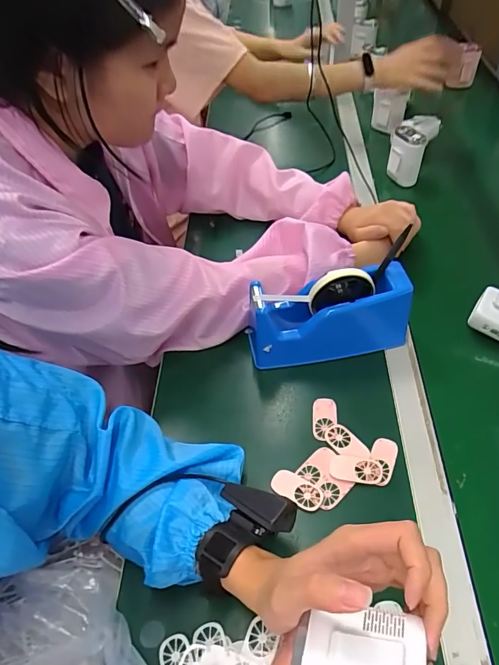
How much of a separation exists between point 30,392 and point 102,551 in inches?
7.44

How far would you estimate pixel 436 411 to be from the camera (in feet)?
1.597

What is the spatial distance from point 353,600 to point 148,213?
69.0 cm

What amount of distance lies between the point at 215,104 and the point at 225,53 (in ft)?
0.397

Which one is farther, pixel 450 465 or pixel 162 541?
pixel 450 465

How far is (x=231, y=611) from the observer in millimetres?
344

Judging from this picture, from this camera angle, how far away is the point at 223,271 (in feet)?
1.861

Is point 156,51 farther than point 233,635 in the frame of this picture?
Yes

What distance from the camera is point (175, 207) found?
789mm

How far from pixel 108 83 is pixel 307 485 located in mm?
438

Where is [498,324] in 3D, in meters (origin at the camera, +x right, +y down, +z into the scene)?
(0.331, -0.009, 0.524)

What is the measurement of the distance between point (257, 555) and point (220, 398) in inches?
9.58

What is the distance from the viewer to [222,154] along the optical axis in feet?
2.439

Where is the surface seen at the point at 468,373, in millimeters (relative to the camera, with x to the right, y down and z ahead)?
(305, 58, 542)

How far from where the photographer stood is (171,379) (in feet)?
1.823

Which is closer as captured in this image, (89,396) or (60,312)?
(89,396)

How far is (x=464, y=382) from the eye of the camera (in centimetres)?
53.1

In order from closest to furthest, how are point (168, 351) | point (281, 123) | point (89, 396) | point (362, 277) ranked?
point (89, 396)
point (362, 277)
point (168, 351)
point (281, 123)

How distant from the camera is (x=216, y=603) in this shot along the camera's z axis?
1.150 feet

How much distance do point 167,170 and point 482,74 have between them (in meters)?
0.888

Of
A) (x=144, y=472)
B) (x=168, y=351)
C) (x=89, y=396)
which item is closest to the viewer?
(x=144, y=472)

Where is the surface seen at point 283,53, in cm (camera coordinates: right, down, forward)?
(8.9, -62.7, 108.2)

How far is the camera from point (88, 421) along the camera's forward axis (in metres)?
0.415
